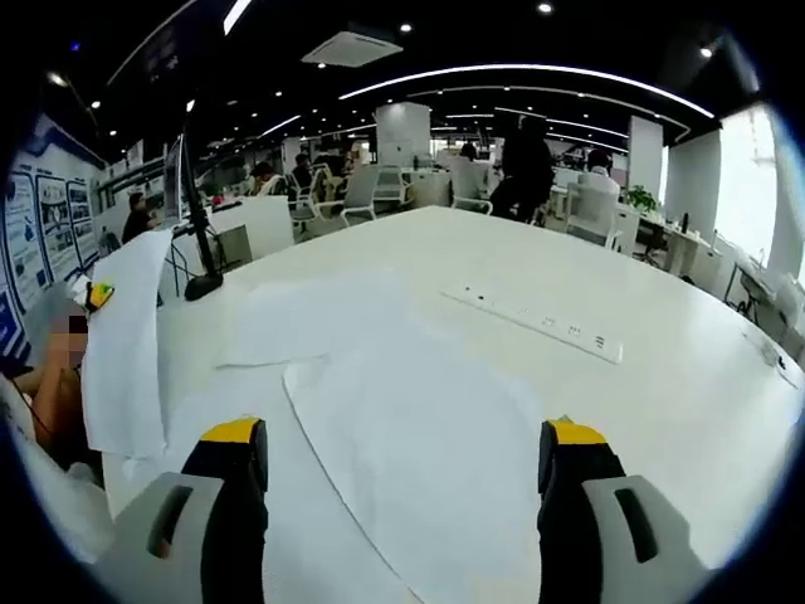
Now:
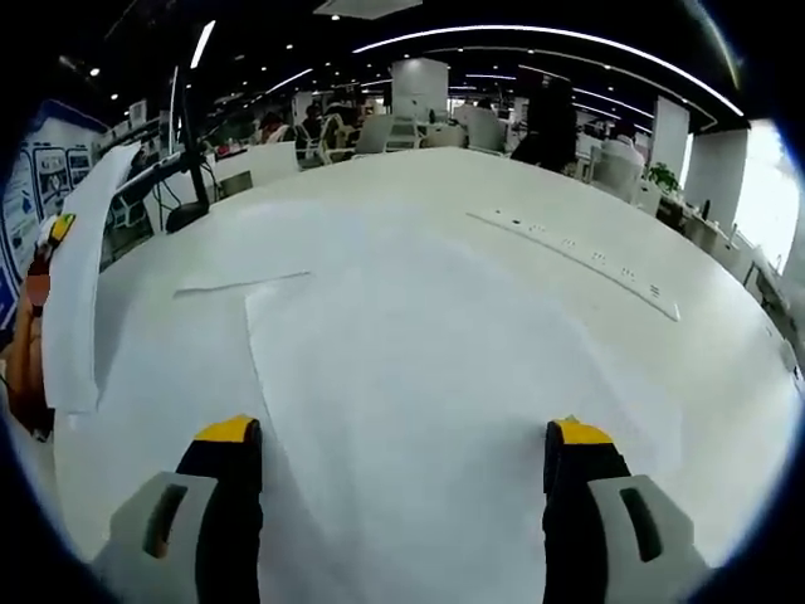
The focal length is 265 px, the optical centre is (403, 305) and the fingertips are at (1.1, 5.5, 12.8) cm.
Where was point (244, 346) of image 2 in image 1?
[292, 416]
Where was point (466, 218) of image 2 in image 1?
[441, 297]
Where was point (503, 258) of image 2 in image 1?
[468, 334]
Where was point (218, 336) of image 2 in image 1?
[267, 406]
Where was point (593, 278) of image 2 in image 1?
[542, 342]
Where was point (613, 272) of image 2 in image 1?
[560, 333]
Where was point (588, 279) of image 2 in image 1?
[538, 345]
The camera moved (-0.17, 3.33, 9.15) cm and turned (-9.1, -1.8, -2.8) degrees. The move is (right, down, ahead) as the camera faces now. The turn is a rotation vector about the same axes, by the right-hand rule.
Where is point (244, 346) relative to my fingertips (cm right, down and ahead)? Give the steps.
Same point in image 1: (292, 416)
Lens distortion: large, but it has little effect on this depth
Corrected for the turn = (292, 416) rotated by (9.1, 1.8, 2.8) degrees = (303, 363)
Disparity in x = 303 − 244 = 59 px
Pixels from centre = 303 − 403 = -100 px
Depth = (focal length × move right − pixels from centre × move ahead) ÷ disparity = (265 × (-0.17) − (-100) × 9.15) ÷ 59 = (-45.05 − (-915)) ÷ 59 = 869.95 ÷ 59 = 14.7 cm
Right of the camera ≈ -10.2 cm
Down from the camera ≈ 2.7 cm
From the fingertips = (right, down, depth) − fingertips = (-10.2, 2.7, 14.7) − (1.1, 5.5, 12.8) = (-11.3, -2.8, 1.9) cm
Would the fingertips close on that exact spot? no
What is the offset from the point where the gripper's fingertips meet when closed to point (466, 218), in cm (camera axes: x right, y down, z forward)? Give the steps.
Same point in image 1: (441, 297)
Lens distortion: too large to triangulate
Depth ≈ 29.8 cm
Right of the camera ≈ 7.5 cm
Down from the camera ≈ -10.4 cm
From the fingertips = (right, down, depth) − fingertips = (7.5, -10.4, 29.8) − (1.1, 5.5, 12.8) = (6.4, -15.9, 17.0) cm
Would the fingertips close on that exact spot? no
